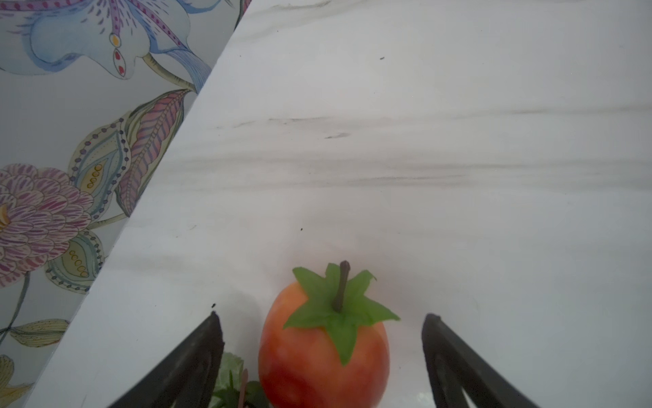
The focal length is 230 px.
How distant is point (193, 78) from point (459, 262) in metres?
0.285

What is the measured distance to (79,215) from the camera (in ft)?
0.661

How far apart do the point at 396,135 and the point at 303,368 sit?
0.130 m

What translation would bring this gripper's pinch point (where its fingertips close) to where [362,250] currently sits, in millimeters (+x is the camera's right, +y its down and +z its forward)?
(24, -21, 44)

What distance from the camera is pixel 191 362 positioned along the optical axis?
7.4cm

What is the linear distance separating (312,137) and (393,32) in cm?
9.3

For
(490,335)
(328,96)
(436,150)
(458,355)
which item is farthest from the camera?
(328,96)

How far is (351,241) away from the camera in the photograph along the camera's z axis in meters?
0.141

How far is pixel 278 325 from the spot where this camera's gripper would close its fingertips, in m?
0.020

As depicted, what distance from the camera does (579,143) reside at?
129mm

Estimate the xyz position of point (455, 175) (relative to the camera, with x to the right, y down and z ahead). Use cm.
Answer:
(8.0, -1.3, 13.7)

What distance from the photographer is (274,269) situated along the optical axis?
0.481ft

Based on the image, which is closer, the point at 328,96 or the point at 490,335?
the point at 490,335

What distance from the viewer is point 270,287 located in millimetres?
145

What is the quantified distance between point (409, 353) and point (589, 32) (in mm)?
210

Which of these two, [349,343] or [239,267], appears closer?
[349,343]

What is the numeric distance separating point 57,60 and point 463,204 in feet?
0.929

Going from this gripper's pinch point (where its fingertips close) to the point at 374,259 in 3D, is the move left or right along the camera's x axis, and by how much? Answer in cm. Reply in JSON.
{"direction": "right", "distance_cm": 3.1}

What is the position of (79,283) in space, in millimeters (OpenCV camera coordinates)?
(-236, 77, 221)

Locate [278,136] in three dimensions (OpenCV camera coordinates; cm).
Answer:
(-3.2, -4.2, 16.5)

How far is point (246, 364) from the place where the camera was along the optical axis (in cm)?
13.9

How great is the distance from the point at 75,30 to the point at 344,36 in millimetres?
190

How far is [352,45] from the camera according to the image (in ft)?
0.556

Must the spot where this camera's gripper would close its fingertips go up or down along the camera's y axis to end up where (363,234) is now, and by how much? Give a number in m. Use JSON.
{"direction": "up", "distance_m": 0.030}

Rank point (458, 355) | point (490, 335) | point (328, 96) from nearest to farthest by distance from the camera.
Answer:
point (458, 355), point (490, 335), point (328, 96)

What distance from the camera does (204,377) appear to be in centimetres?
8.3
